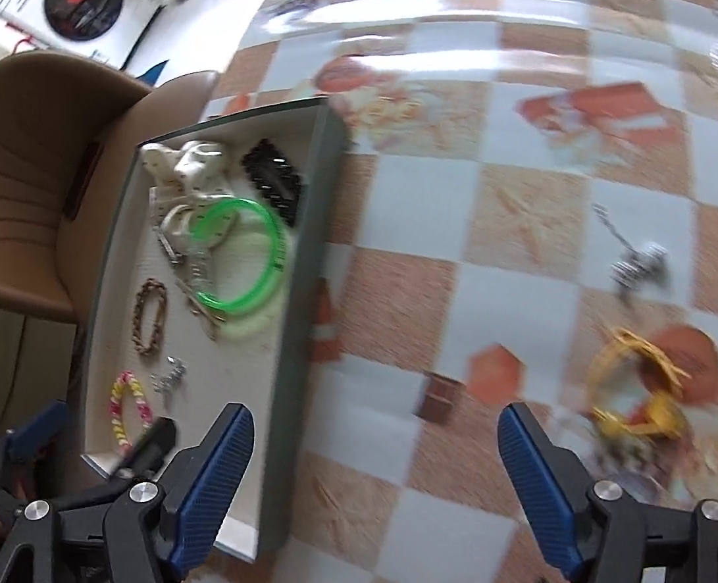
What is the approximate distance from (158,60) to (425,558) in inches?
83.18

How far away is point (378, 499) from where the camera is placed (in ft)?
0.685

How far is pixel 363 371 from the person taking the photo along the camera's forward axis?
22.9cm

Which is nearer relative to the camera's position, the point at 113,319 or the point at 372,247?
the point at 372,247

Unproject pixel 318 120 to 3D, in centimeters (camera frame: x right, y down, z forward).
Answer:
(-2.8, -11.6, 25.6)

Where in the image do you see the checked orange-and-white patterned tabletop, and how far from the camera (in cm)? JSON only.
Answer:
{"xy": [517, 264], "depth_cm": 20.6}

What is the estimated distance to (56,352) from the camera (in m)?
1.085

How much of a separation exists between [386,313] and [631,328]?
136 millimetres

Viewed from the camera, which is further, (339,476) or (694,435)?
(339,476)

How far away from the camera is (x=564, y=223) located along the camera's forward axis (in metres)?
0.199

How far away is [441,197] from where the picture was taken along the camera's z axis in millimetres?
231

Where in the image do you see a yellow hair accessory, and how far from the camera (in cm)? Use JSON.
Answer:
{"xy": [639, 383], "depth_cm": 16.6}

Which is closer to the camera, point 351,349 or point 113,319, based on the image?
point 351,349

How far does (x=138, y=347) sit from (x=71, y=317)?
1.552 feet

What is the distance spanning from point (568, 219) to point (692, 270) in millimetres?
78

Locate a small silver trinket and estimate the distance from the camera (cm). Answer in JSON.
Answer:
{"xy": [639, 264], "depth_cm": 17.6}

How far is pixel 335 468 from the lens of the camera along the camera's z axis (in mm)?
223

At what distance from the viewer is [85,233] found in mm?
623

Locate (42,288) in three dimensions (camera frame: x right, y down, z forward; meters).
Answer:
(-0.606, -0.012, 0.601)

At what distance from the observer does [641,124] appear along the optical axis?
18.8 cm
